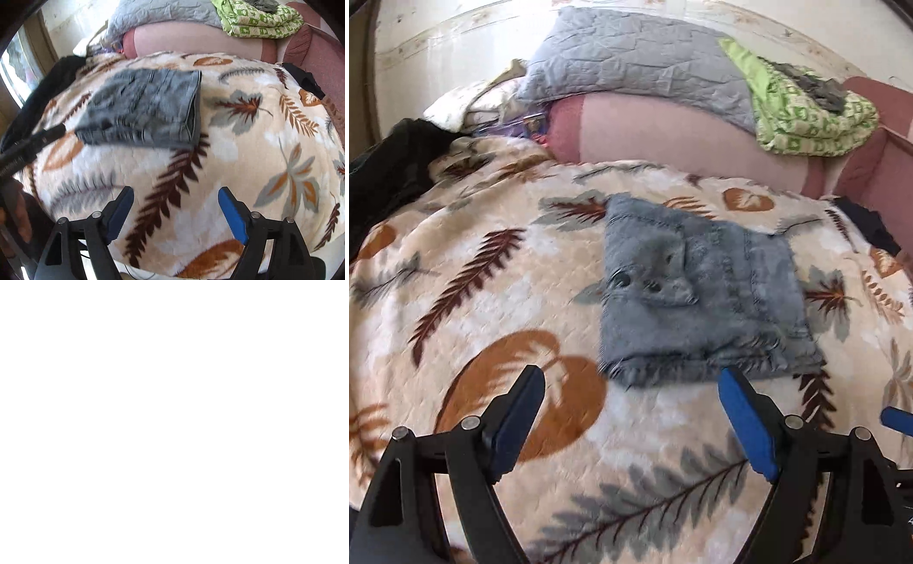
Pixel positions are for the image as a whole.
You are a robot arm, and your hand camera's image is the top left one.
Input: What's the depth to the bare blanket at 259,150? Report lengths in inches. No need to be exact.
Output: about 7 inches
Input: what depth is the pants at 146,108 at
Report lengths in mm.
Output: about 204 millimetres
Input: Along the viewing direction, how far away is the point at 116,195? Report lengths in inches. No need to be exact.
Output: about 7 inches
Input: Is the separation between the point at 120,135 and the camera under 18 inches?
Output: yep
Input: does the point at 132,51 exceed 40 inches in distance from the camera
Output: nope
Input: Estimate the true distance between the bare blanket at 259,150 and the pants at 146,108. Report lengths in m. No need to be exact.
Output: about 0.19 metres
